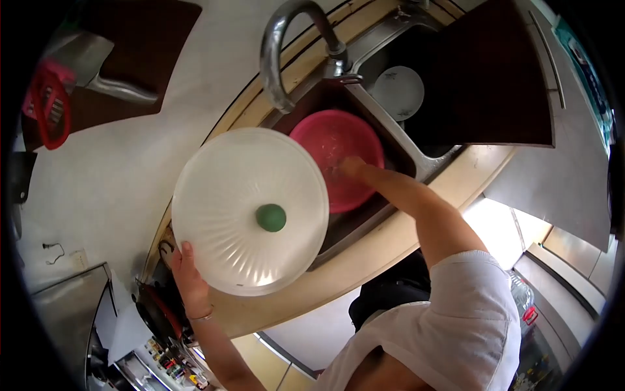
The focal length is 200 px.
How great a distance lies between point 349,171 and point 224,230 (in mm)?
344

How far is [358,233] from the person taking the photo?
45.4 centimetres

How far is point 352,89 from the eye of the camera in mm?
420

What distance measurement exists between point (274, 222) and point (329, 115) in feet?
1.195

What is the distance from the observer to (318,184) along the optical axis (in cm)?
44.5

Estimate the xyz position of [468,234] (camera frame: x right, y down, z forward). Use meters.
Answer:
(0.194, 0.059, 0.199)

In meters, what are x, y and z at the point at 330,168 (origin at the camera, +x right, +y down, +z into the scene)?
(0.036, -0.056, 0.543)

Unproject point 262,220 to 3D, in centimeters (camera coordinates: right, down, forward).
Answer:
(-9.1, 5.1, 31.9)

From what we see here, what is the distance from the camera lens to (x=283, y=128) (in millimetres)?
521

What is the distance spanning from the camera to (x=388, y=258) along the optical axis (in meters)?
0.430

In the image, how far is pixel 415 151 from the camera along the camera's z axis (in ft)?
1.334

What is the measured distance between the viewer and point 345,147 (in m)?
0.575

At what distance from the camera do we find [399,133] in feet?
1.355

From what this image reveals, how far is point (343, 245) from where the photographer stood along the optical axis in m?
0.466
